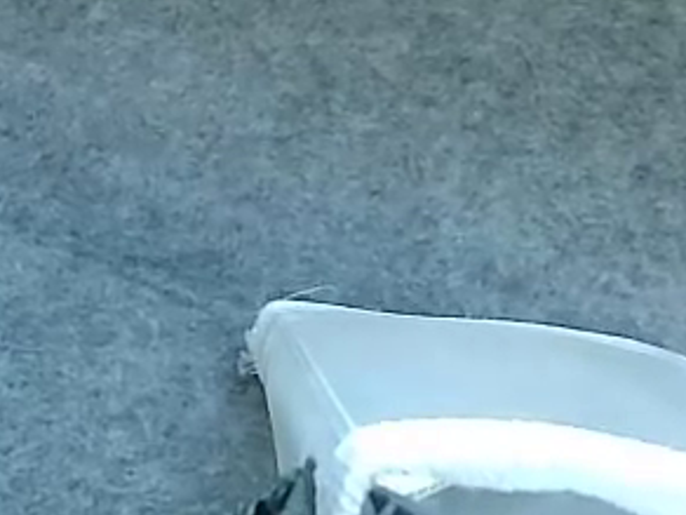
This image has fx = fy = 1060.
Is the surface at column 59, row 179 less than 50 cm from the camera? Yes
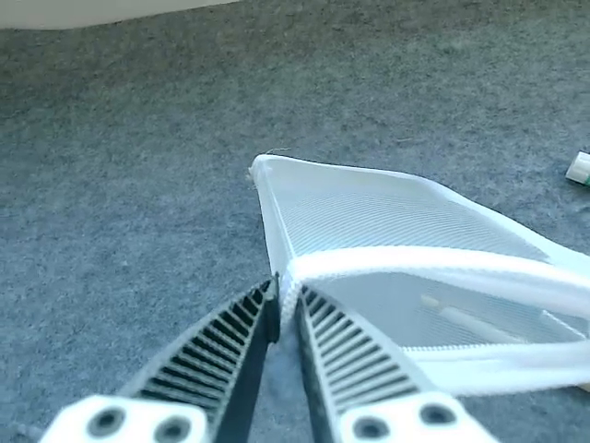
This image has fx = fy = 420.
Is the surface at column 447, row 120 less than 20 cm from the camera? No
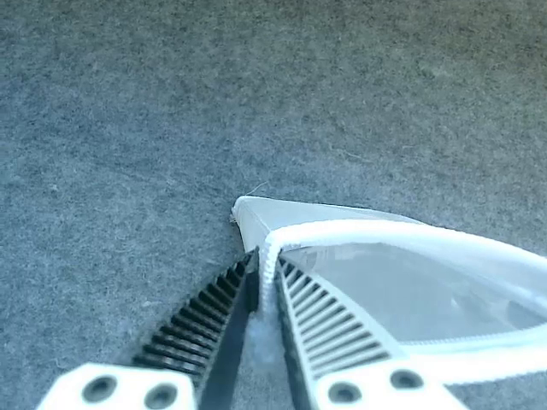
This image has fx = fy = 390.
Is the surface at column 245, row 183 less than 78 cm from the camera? Yes
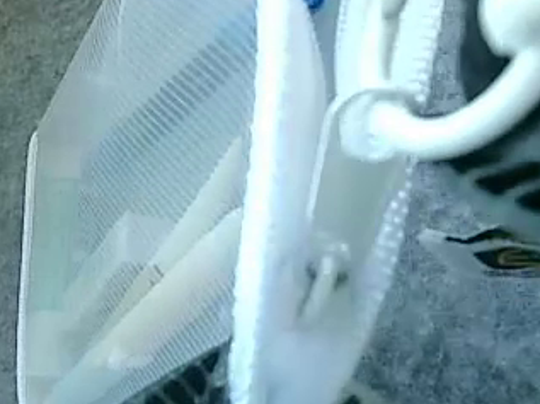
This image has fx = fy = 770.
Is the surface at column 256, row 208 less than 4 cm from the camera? No
